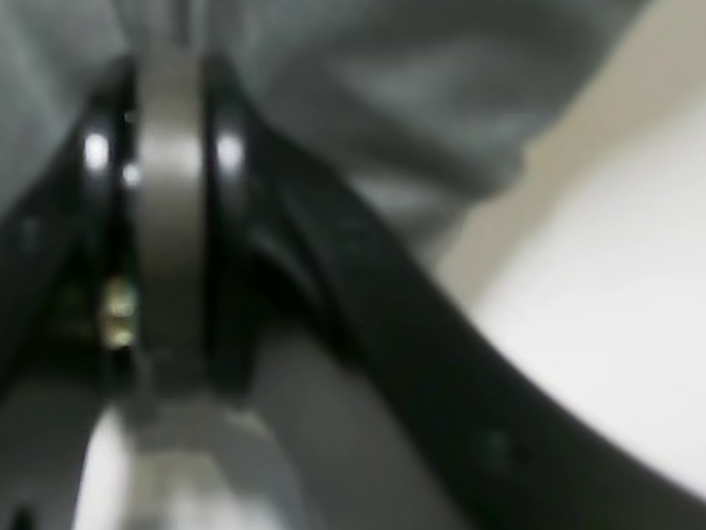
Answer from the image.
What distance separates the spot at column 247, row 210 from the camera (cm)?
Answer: 8.9 cm
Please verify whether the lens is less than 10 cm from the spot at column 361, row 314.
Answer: yes
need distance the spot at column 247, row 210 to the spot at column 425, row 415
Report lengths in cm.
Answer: 3.4 cm
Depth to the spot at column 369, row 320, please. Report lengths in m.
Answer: 0.073 m
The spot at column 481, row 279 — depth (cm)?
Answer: 12.1 cm
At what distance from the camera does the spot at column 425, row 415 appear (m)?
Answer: 0.065 m
